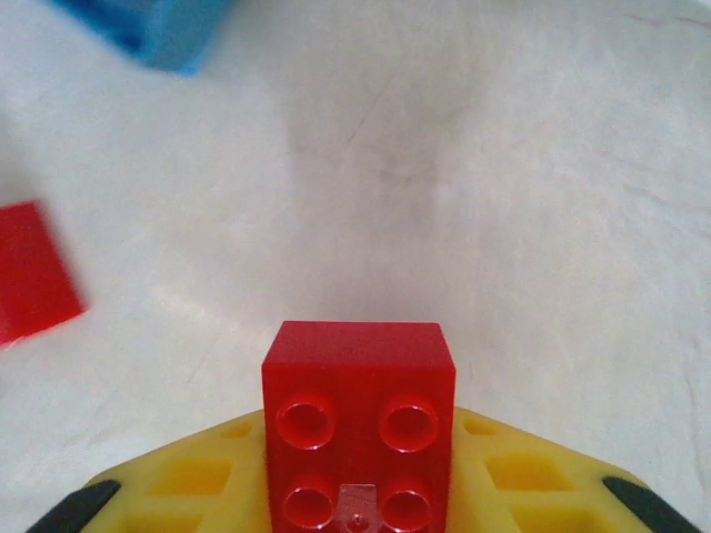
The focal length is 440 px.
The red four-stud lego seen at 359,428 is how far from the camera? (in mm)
69

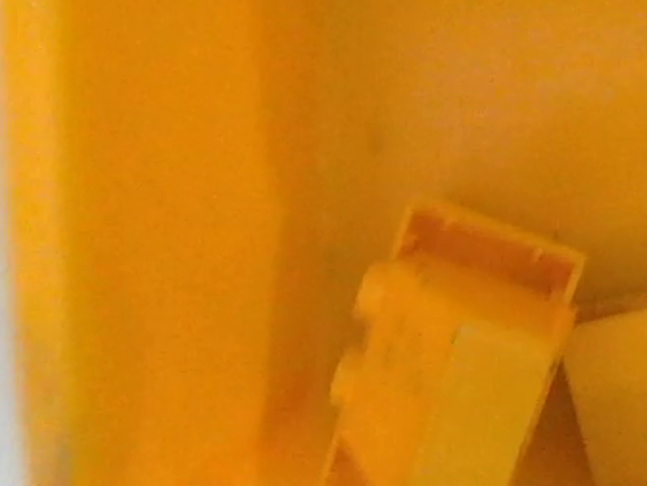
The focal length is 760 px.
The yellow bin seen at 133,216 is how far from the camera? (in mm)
102

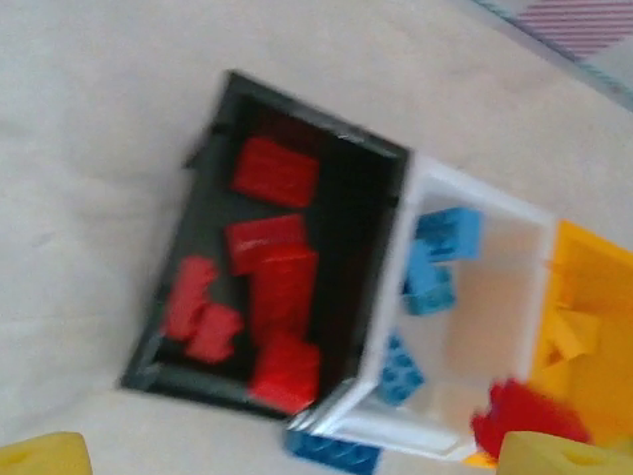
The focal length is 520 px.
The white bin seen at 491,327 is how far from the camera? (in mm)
372

